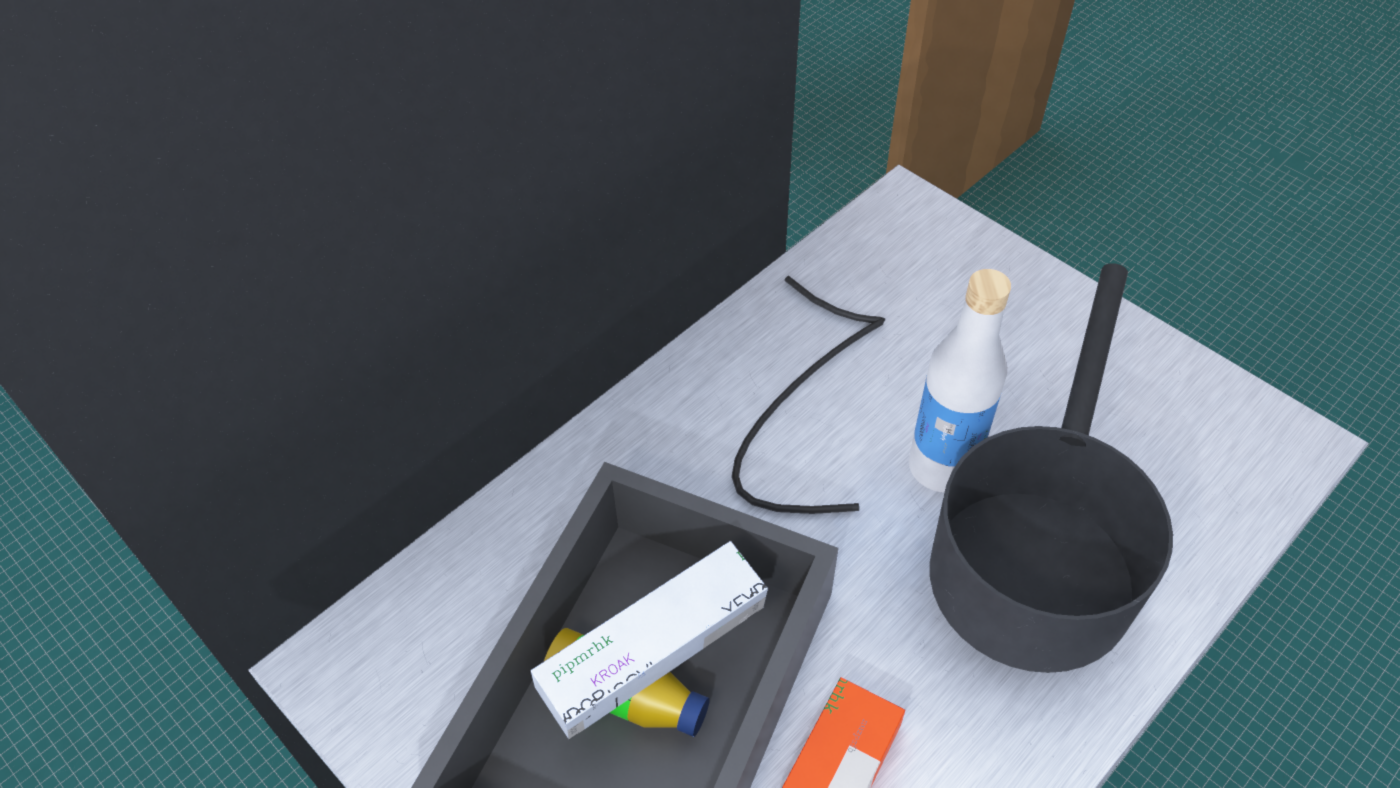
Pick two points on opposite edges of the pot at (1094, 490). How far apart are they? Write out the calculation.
Physical size ≈ 15.0 cm
Endpoints: (1011, 429), (1172, 549)
Size in pixels = √((1172 − 1011)² + (549 − 429)²) = 201 px
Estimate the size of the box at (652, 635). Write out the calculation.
Physical size ≈ 17.6 cm
Endpoints: (547, 706), (752, 569)
Size in pixels = √((752 − 547)² + (706 − 569)²) = 247 px
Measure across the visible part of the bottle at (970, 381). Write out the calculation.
Physical size ≈ 5.8 cm
Endpoints: (928, 369), (1001, 390)
Size in pixels = √((1001 − 928)² + (390 − 369)²) = 76 px
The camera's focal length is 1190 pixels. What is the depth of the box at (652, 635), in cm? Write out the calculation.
Distance from the camera = focal length × physical size ÷ size in pixels = 1190 × 17.6 ÷ 247 = 84.8 cm
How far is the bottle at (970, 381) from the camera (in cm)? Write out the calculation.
Distance from the camera = focal length × physical size ÷ size in pixels = 1190 × 5.8 ÷ 76 = 90.8 cm
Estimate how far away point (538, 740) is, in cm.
88.9
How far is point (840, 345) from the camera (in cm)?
111.4
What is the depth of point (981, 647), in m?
0.92
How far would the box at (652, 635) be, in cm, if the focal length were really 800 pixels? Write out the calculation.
Distance from the camera = focal length × physical size ÷ size in pixels = 800 × 17.6 ÷ 247 = 57.0 cm
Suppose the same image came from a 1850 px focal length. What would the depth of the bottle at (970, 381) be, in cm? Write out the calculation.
Distance from the camera = focal length × physical size ÷ size in pixels = 1850 × 5.8 ÷ 76 = 141.2 cm
